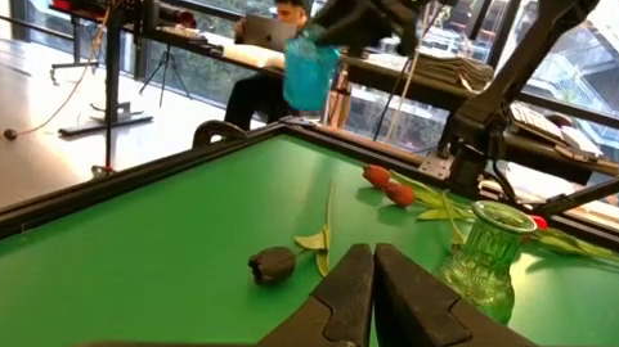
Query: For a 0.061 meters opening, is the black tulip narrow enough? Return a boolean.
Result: true
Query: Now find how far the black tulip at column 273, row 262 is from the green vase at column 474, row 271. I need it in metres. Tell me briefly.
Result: Straight line: 0.179 meters.
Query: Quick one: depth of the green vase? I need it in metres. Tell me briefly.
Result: I'd estimate 0.341 meters.
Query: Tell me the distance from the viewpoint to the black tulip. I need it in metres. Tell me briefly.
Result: Somewhere near 0.391 meters.
